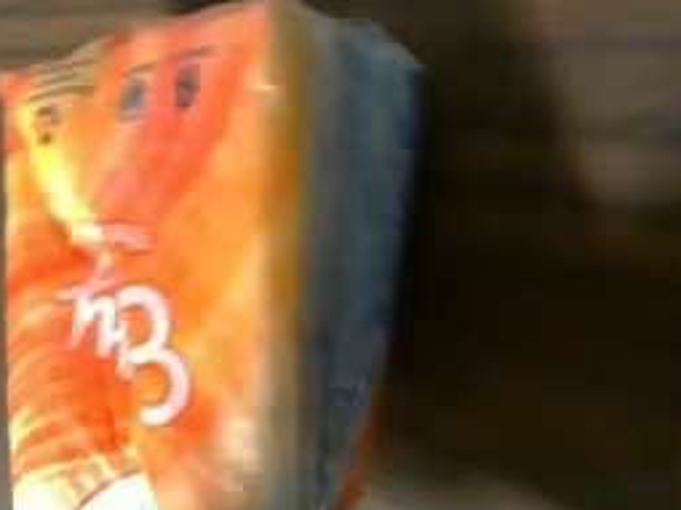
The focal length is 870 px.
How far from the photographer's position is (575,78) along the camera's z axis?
0.258ft

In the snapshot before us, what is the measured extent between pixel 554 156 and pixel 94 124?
45 mm

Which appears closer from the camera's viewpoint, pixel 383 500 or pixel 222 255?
pixel 222 255

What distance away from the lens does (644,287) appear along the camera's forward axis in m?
0.08

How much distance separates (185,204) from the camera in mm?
79

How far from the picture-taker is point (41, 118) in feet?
0.31

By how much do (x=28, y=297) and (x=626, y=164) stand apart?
6.6 cm

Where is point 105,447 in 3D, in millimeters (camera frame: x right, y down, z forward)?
(-26, 21, 93)

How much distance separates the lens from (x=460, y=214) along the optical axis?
0.303 feet

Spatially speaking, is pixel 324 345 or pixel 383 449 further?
pixel 383 449

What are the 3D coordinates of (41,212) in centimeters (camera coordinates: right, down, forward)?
(-3.5, -0.5, 9.7)

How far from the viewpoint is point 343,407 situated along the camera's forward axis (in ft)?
0.27

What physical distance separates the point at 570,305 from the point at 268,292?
0.097ft

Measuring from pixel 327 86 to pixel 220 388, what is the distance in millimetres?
28

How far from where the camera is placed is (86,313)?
94 mm

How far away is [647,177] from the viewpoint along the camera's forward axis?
0.08 m

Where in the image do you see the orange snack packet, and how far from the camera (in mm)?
[164,343], 81 mm

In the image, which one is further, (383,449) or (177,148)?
(383,449)
